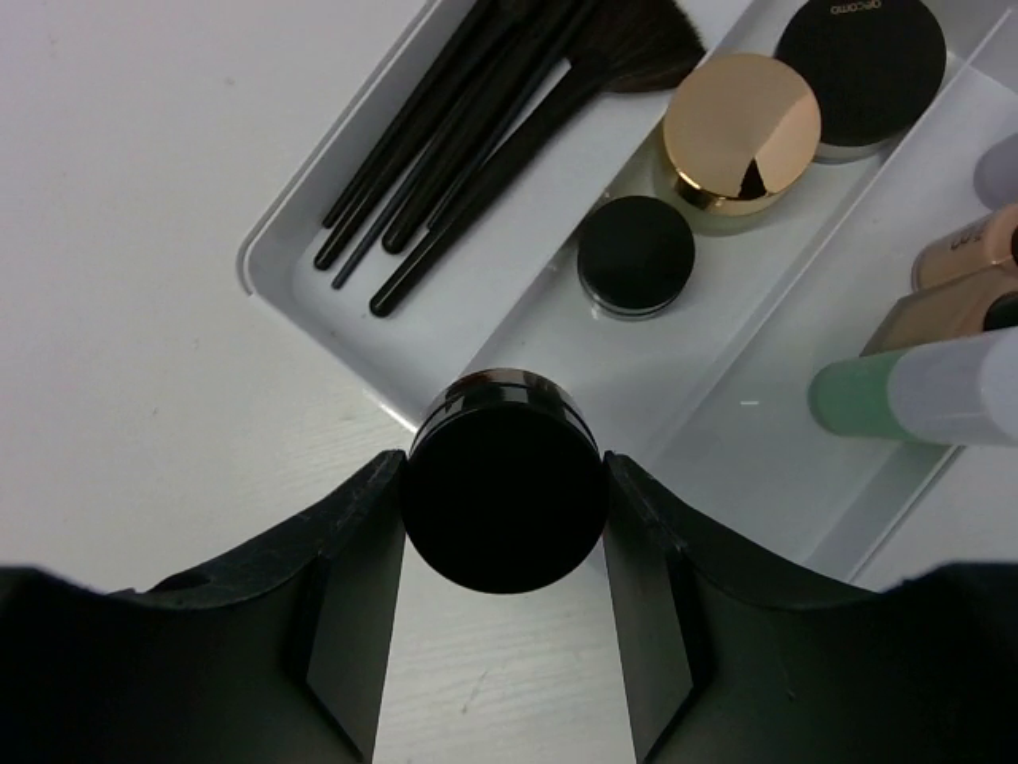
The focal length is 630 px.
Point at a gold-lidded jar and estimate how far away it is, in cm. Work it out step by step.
Location: (740, 128)
Edges: (741, 54), (741, 217)
Size in pixels = 217 − 54 = 163 px
Real size ≈ 5.8 cm
Distance = focal length × real size / size in pixels = 630 × 5.8 / 163 = 22.4 cm
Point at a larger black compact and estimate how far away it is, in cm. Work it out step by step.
Location: (503, 492)
Edges: (504, 370), (504, 592)
Size in pixels = 592 − 370 = 222 px
Real size ≈ 5.1 cm
Distance = focal length × real size / size in pixels = 630 × 5.1 / 222 = 14.5 cm
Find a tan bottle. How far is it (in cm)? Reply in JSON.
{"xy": [983, 245], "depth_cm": 20.8}
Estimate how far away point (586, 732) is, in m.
0.27
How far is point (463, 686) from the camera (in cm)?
27.5
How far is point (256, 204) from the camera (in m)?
0.30
